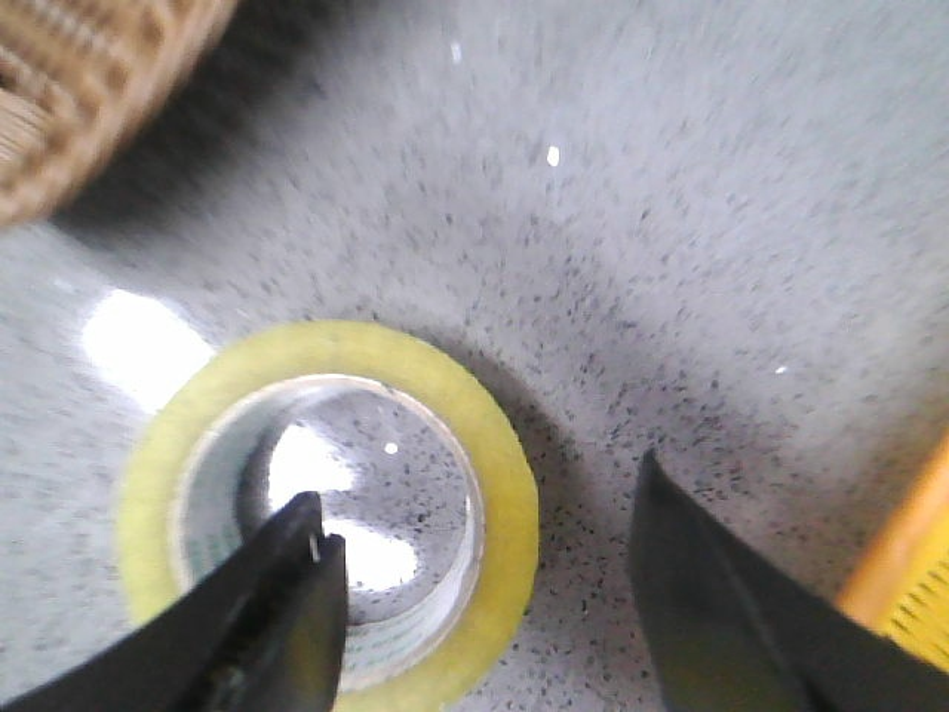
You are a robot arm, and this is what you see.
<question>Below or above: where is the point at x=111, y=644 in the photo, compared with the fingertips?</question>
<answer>The point at x=111, y=644 appears below the fingertips in the photo.</answer>
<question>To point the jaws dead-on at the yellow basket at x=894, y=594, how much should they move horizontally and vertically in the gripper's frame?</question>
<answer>Aligning the claw with the yellow basket at x=894, y=594 in gripper coordinates takes 0.102 m right and 0.053 m down.</answer>
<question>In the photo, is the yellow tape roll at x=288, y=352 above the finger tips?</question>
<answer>Yes.</answer>
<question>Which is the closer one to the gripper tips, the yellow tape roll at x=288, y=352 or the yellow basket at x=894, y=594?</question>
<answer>Weighing the yellow tape roll at x=288, y=352 against the yellow basket at x=894, y=594, the one closer to the hand is the yellow tape roll.</answer>
